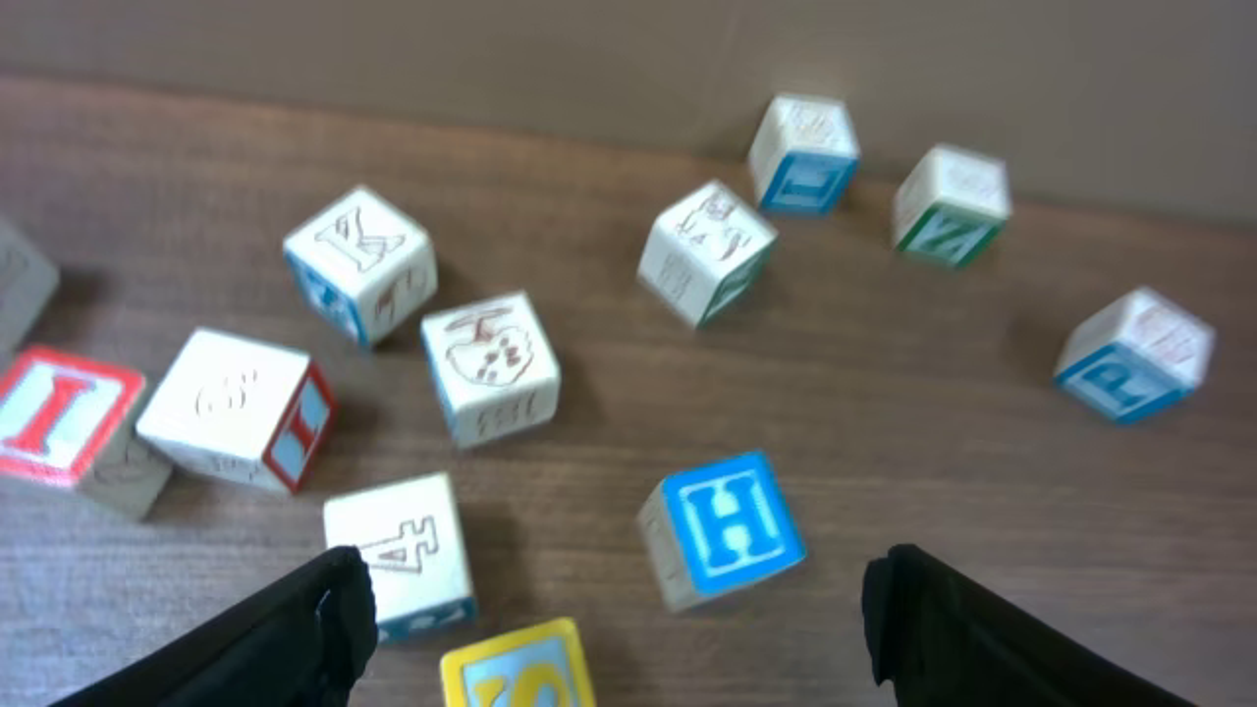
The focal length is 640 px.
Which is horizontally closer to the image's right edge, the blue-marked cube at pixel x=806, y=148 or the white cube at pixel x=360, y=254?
the blue-marked cube

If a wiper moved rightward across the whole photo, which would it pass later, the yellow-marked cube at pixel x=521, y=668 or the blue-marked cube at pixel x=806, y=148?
the blue-marked cube

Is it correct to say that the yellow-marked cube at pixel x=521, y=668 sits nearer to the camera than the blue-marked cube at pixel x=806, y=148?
yes

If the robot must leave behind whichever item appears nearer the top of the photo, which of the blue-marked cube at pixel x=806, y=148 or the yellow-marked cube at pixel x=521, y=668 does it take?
the yellow-marked cube

